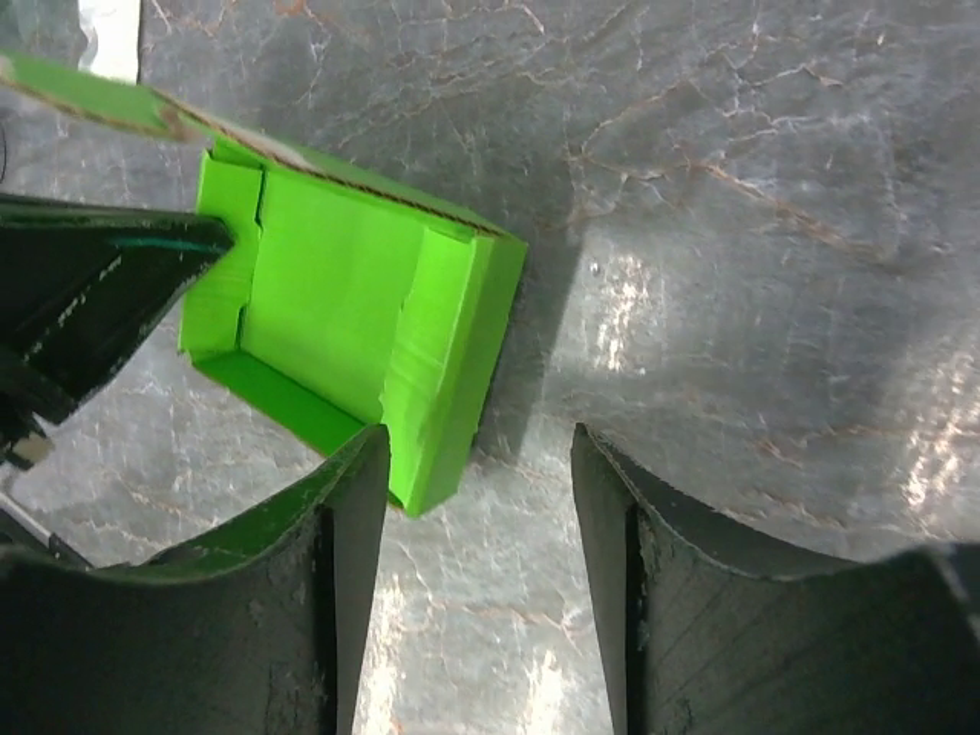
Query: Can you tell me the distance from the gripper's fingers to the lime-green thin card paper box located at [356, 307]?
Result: 0.083 m
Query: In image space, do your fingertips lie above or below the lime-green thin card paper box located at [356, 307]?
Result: below
